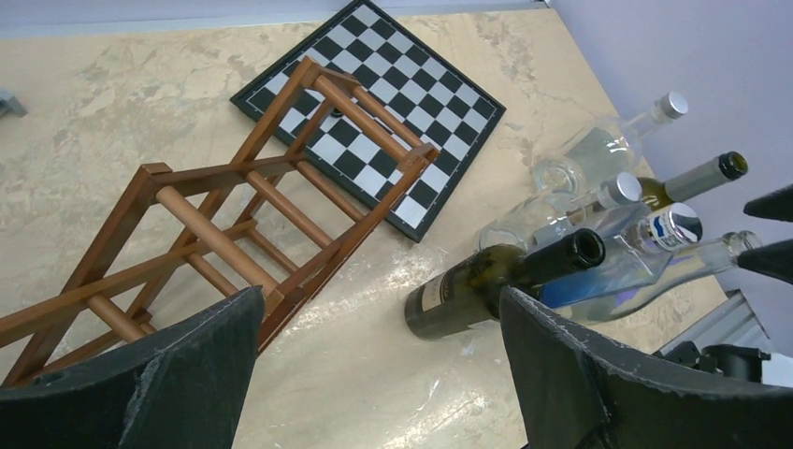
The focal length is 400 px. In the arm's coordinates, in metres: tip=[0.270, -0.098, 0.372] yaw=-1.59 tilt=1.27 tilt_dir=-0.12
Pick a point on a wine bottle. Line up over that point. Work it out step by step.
Wine bottle: at (453, 303)
Where the gripper would land: (293, 368)
Gap right in the image ≈ 0.139 m
Gap up in the image ≈ 0.056 m
Image right, in the arm's axes = (cos(yaw), sin(yaw)) = (cos(-1.59), sin(-1.59)) = (-0.019, -1.000)
Image up, in the arm's axes = (-sin(yaw), cos(yaw)) = (1.000, -0.019)
Move = gap right × image right + gap up × image up = 0.139 × (-0.019, -1.000) + 0.056 × (1.000, -0.019) = (0.053, -0.140) m
Goal = tip + move = (0.270, -0.098) + (0.053, -0.140) = (0.323, -0.238) m
Distance to move = √(0.053² + (-0.140)²) = 0.150 m
Already lined up (within 0.02 m)? 0.150 ≥ 0.02, so no
